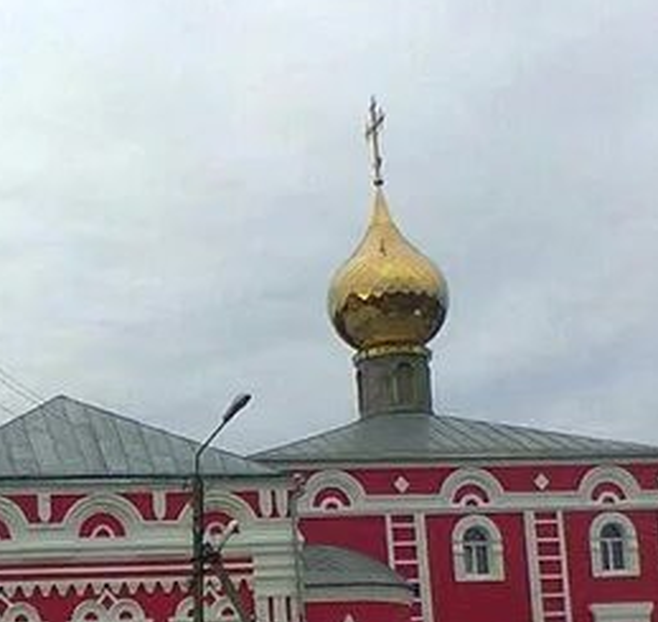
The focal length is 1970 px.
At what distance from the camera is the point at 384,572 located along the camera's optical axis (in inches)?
1319

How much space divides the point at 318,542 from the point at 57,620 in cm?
642

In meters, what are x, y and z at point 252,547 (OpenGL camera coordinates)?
(-1.23, -3.85, -31.96)

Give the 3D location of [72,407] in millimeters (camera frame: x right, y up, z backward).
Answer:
(-4470, -1676, -34104)

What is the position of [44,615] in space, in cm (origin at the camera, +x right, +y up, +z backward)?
(-451, -483, -3079)

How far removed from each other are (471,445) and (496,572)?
2540 millimetres

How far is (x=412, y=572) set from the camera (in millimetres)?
36060

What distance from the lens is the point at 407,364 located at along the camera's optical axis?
40.7 m

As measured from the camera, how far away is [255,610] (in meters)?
31.7

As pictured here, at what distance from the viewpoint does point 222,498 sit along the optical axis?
32.1 m

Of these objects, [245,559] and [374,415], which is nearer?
[245,559]

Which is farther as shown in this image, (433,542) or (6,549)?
(433,542)

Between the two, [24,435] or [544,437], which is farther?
[544,437]

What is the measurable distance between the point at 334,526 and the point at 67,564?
655cm

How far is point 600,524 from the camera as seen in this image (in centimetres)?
3733

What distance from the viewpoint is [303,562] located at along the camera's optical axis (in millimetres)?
33030

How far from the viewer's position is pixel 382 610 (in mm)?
32947

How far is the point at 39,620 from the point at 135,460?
10.6 feet

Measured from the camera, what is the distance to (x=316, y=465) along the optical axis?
36.1m

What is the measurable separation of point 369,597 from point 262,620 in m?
2.07

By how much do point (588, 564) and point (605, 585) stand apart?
50cm
